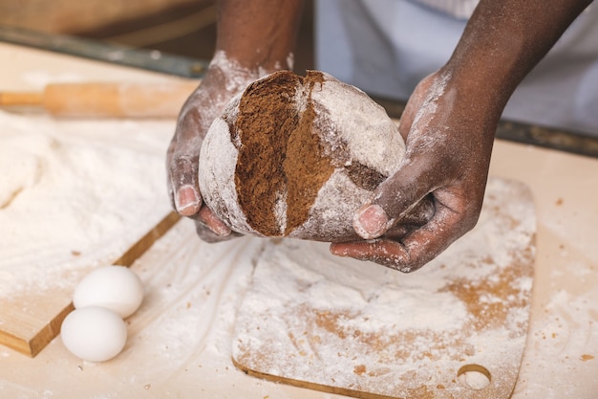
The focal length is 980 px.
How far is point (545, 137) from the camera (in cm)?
107.3
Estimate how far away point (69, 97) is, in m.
1.088
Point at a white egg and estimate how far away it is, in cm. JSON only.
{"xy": [110, 290], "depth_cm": 81.8}
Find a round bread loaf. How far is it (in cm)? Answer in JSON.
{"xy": [298, 157], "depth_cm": 76.2}
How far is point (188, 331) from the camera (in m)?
0.828
